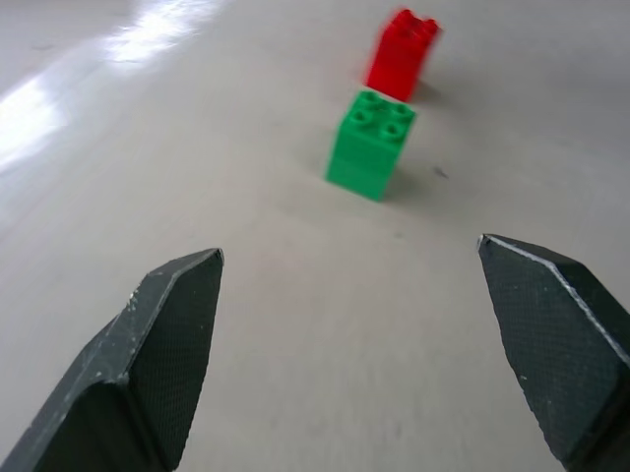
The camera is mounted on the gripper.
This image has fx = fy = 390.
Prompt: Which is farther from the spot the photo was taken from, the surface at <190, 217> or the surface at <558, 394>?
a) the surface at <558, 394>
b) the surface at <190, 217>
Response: b

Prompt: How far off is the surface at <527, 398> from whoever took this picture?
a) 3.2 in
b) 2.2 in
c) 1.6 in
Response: a

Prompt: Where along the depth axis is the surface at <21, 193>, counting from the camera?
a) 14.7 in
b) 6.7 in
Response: b

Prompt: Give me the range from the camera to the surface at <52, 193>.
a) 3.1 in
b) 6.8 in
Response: b

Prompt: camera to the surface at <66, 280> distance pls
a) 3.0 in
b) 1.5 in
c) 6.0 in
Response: c

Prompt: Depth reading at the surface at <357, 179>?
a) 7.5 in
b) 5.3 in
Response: a

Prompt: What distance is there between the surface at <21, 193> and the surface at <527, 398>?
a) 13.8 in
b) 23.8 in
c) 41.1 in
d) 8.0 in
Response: d

